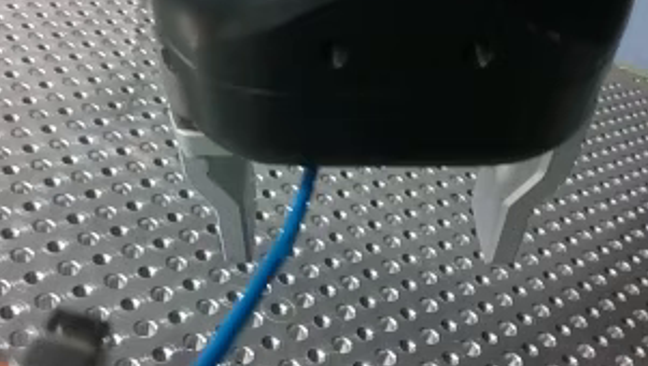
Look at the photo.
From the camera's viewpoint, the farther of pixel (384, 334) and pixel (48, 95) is pixel (48, 95).
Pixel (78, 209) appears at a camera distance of 31 centimetres.
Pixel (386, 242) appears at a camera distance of 35 centimetres.
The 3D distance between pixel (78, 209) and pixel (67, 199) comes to 1 centimetre.
